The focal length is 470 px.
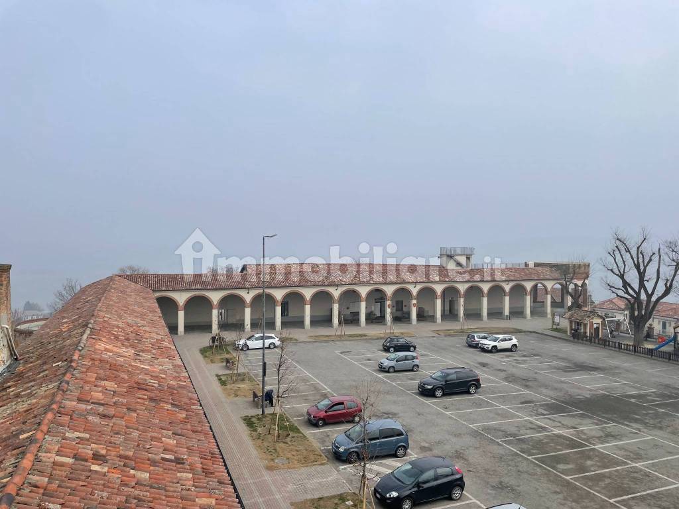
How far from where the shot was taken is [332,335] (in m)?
43.8

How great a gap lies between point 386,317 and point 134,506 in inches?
1815

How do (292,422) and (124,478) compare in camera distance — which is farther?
(292,422)

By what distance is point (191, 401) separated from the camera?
418 inches

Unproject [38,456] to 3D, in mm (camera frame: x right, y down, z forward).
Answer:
(-4212, 2822, 6570)

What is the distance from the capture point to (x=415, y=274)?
5309 cm

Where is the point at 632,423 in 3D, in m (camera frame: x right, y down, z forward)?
(13.50, 7.81, 21.67)

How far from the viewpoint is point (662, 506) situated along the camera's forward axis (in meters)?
14.2

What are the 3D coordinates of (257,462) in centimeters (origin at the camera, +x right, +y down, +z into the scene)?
(-292, 742, 1678)

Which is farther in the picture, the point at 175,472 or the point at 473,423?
the point at 473,423

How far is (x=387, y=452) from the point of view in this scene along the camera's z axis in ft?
56.6

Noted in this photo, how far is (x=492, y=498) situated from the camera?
47.3 ft

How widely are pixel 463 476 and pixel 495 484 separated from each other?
1084 millimetres

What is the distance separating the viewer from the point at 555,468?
16594 millimetres

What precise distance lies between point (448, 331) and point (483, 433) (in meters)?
27.8

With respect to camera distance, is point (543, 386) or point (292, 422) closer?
point (292, 422)

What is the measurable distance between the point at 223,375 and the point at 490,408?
15748 millimetres

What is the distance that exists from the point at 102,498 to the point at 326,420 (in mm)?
15501

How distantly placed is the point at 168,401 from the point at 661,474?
16765 millimetres

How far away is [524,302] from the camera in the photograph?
60219mm

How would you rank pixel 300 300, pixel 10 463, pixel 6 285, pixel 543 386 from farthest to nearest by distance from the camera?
pixel 300 300 > pixel 543 386 > pixel 6 285 > pixel 10 463

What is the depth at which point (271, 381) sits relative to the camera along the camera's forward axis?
27812mm

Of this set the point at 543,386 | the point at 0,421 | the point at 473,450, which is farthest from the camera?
the point at 543,386
